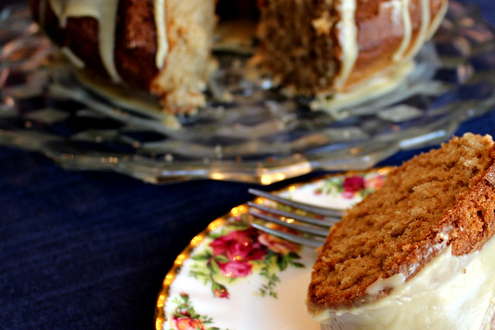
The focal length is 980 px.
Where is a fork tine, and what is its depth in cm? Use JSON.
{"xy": [299, 204], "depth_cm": 35.8}
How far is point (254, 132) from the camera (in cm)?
42.8
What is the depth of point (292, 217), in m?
0.36
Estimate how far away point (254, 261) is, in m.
0.34
